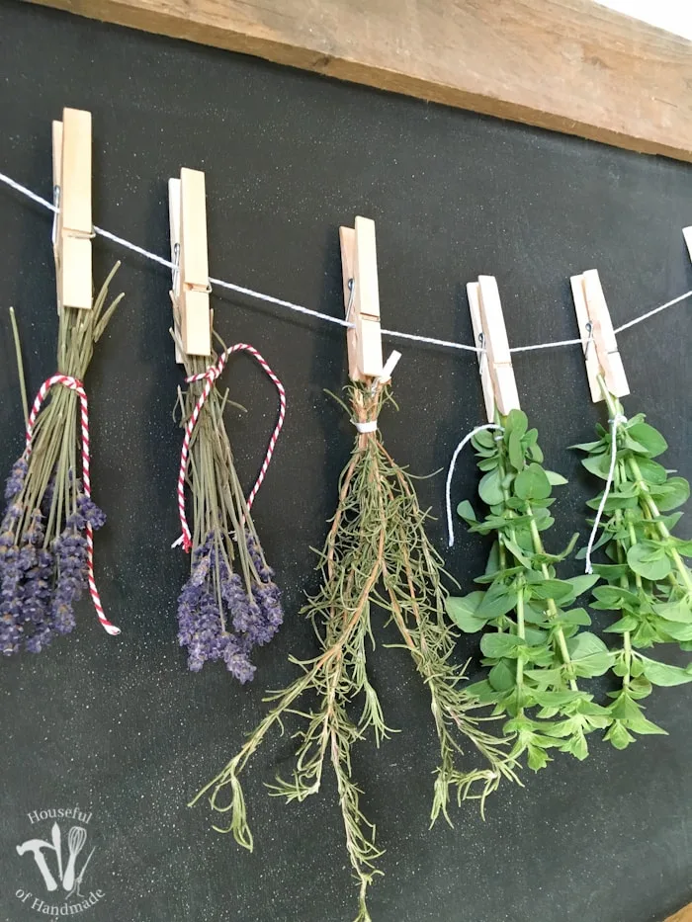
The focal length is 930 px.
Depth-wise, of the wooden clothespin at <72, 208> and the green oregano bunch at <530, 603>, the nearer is the wooden clothespin.
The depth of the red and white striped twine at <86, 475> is 16 in.
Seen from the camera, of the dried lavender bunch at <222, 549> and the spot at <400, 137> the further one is the spot at <400, 137>.
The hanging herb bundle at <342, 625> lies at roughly 17 in from the camera.
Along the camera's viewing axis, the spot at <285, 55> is 19 in out.
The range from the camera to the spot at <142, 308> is 17 in.
